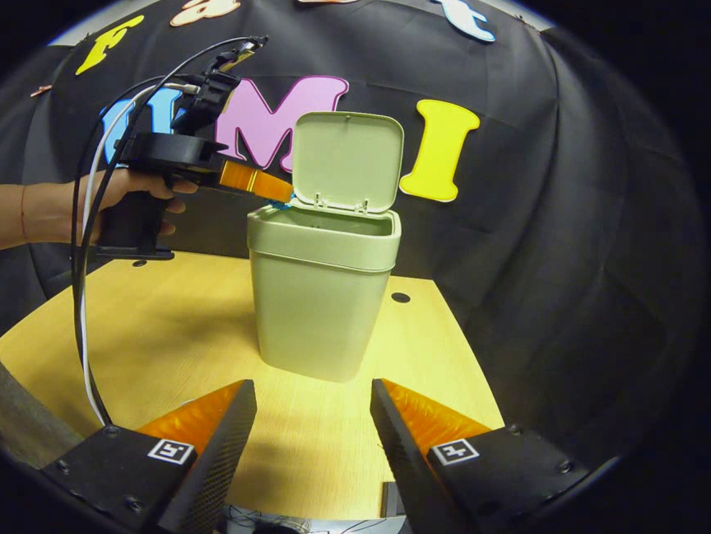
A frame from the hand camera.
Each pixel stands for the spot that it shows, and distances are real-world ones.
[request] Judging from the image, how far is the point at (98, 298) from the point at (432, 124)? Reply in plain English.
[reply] About 0.965 m, straight-line.
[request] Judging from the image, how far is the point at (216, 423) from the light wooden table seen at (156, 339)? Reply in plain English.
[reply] About 0.447 m, straight-line.
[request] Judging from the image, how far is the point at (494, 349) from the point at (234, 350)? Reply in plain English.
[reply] About 0.759 m, straight-line.
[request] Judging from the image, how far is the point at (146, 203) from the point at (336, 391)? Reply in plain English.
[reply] About 0.385 m, straight-line.
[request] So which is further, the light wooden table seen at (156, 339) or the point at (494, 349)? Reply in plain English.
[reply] The point at (494, 349), it's more distant.
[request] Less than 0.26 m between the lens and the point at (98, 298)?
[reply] No.
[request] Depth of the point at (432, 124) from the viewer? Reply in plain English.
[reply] Somewhere near 0.526 m.
